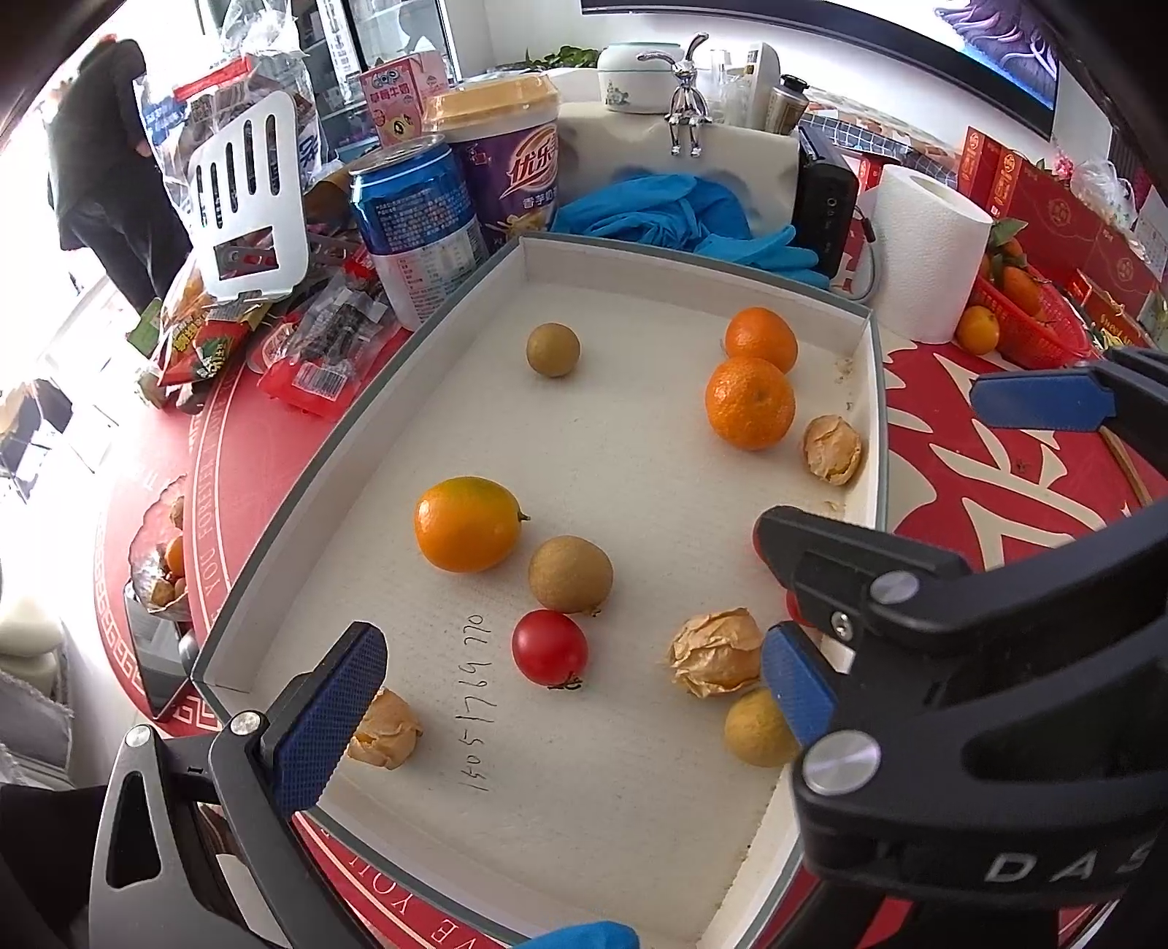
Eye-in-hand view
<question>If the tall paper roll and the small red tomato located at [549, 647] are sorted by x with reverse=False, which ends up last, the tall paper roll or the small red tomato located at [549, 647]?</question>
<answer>the tall paper roll</answer>
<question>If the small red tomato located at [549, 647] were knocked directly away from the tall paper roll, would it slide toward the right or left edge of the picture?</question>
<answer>left</answer>
